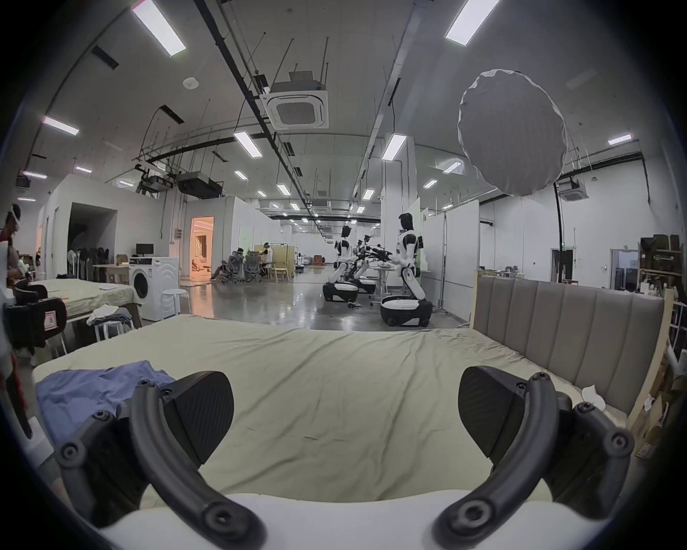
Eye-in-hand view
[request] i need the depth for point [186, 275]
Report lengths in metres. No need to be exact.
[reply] Approximately 6.5 m.
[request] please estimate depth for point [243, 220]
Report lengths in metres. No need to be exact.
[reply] Approximately 7.4 m.
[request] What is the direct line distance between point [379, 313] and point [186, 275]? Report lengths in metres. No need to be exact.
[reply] Approximately 7.6 m.
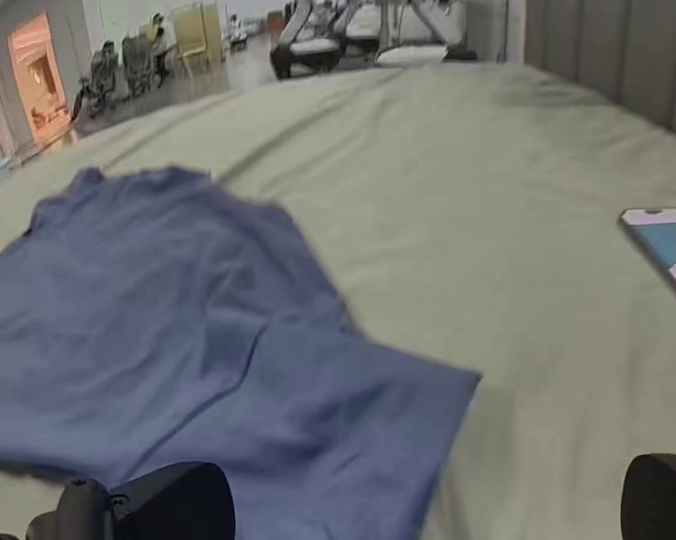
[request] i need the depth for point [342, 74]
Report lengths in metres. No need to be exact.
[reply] Approximately 0.9 m.
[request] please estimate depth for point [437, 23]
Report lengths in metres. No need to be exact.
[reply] Approximately 2.2 m.
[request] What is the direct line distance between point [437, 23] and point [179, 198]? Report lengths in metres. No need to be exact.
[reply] Approximately 2.6 m.
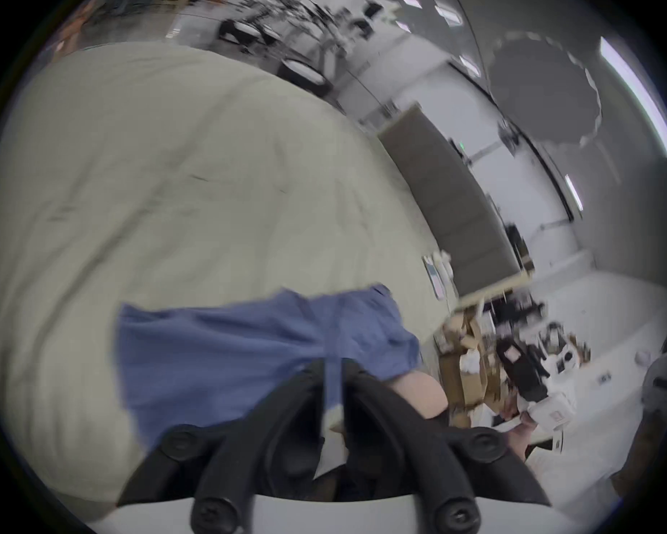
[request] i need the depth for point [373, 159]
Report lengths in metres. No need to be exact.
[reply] Approximately 0.9 m.
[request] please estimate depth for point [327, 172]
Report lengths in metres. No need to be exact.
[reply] Approximately 0.5 m.
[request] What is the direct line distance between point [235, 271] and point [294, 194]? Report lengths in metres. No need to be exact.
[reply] Approximately 0.2 m.
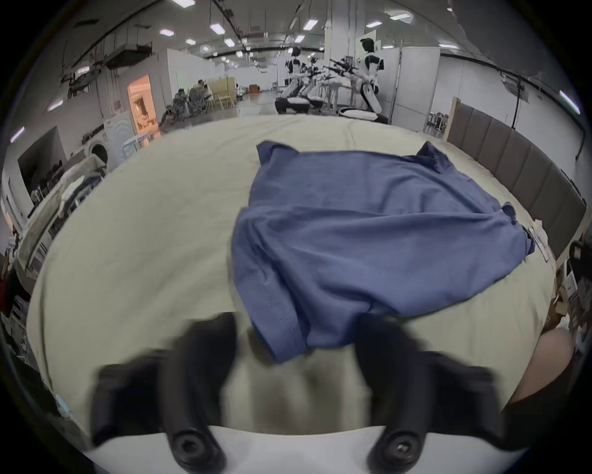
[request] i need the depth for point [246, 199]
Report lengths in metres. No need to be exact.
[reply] Approximately 0.2 m.
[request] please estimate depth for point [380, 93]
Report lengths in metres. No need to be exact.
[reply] Approximately 2.6 m.
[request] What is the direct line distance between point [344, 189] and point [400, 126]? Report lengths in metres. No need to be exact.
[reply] Approximately 3.5 m.
